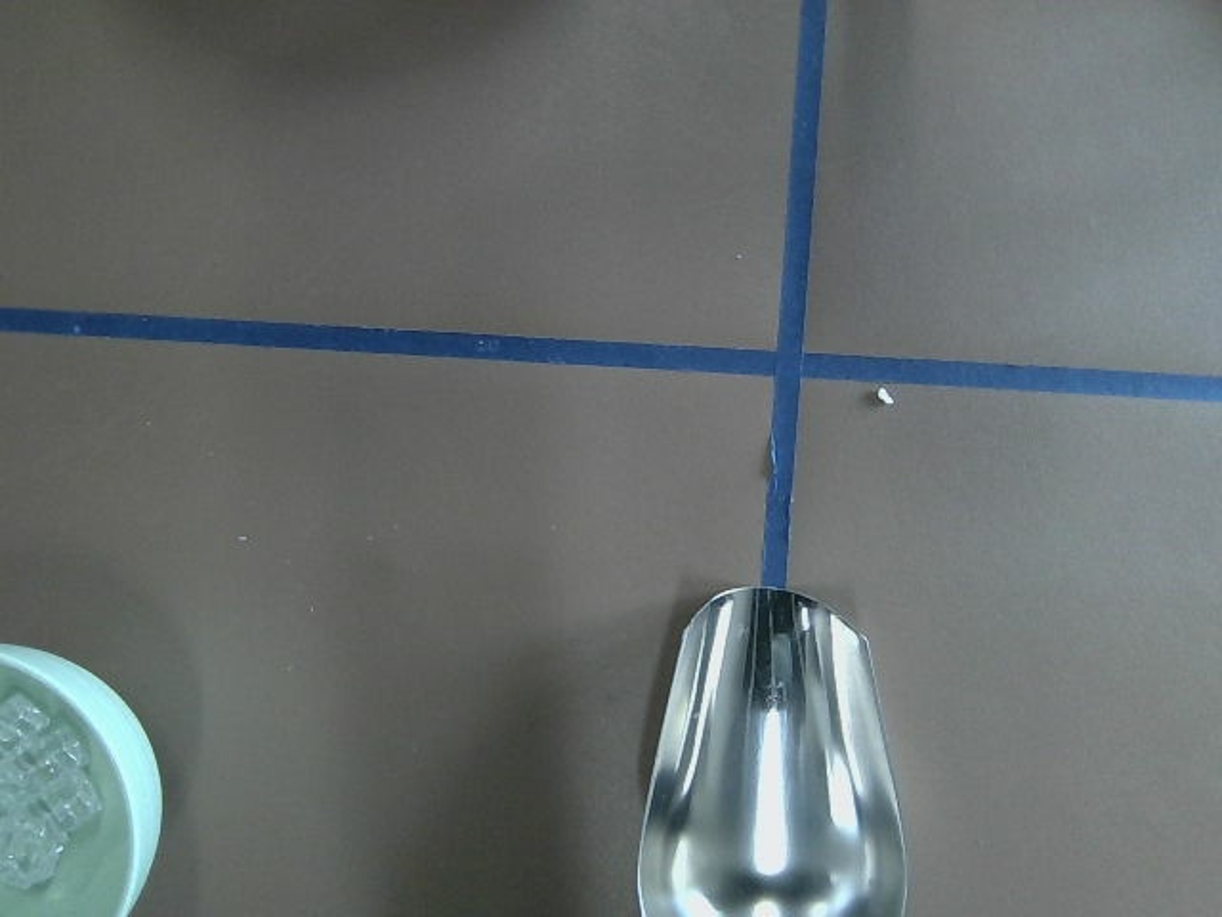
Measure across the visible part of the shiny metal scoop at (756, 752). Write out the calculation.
Physical span ≈ 8.7 cm
Endpoints: (657, 752), (886, 752)
Span in the image = 886 - 657 = 229 px
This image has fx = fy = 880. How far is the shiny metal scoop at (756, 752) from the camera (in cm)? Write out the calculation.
Distance from the camera = focal length · physical span / span in the image = 880 · 8.7 / 229 = 33.4 cm
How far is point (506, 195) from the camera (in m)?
0.353
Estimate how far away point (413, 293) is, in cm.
35.5
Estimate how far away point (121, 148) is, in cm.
35.7
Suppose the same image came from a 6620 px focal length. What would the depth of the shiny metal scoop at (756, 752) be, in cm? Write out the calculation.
Distance from the camera = focal length · physical span / span in the image = 6620 · 8.7 / 229 = 251.5 cm
